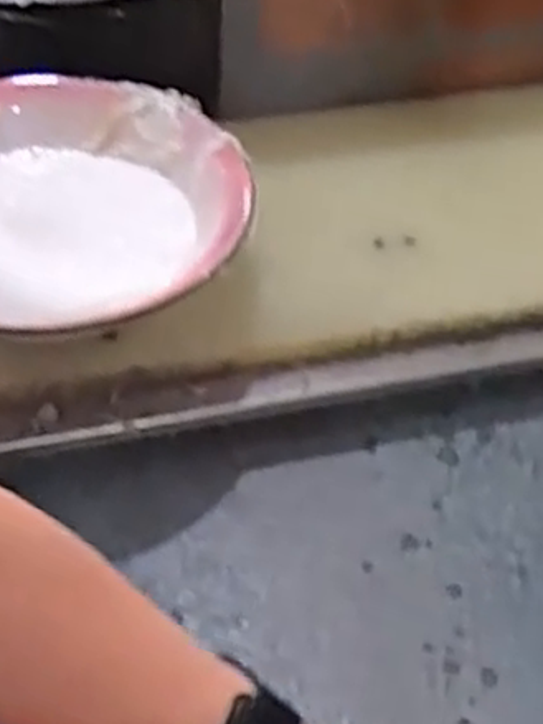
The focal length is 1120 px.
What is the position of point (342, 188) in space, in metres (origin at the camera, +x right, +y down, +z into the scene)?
(0.051, -0.124, 0.797)

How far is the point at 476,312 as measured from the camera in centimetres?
74.6

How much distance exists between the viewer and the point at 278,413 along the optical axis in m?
0.709

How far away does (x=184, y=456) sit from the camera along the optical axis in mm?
705

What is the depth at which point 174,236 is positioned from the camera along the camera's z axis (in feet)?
2.281

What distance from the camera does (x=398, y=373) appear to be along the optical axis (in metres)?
0.724

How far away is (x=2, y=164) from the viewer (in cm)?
74.5

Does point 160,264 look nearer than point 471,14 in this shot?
Yes

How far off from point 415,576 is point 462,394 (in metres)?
0.134

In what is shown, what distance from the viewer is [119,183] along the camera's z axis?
2.426ft

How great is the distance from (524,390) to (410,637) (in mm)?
198

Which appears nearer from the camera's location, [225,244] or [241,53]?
[225,244]

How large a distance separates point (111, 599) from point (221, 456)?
31.9 cm

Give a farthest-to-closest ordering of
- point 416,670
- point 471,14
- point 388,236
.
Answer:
point 471,14
point 388,236
point 416,670

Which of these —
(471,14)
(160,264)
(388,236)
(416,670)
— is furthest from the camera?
(471,14)

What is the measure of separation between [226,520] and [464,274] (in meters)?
0.233

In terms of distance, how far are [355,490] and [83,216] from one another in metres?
0.243

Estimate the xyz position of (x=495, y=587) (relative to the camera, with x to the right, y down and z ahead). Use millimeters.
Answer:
(124, 124, 654)

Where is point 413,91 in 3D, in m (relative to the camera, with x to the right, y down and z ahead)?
(0.117, -0.222, 0.907)

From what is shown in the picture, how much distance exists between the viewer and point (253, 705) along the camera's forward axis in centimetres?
41.5

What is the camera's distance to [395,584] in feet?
2.145

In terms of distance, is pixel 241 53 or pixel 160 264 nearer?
pixel 160 264

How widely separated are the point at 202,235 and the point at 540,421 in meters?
0.250
